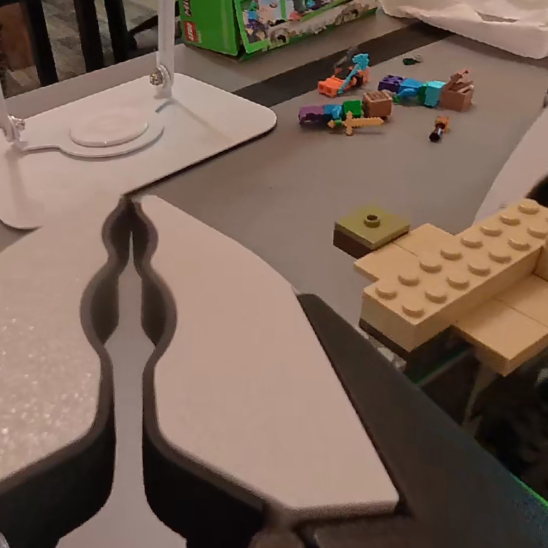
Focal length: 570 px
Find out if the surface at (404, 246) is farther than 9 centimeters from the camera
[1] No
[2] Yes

2

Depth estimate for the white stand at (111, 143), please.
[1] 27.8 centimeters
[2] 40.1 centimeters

2

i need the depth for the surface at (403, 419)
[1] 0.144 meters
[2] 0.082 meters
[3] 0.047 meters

2

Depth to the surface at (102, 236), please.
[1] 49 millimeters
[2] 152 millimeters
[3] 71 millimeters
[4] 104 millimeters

4

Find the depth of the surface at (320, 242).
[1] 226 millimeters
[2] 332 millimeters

2

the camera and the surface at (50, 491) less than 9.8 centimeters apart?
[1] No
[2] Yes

2

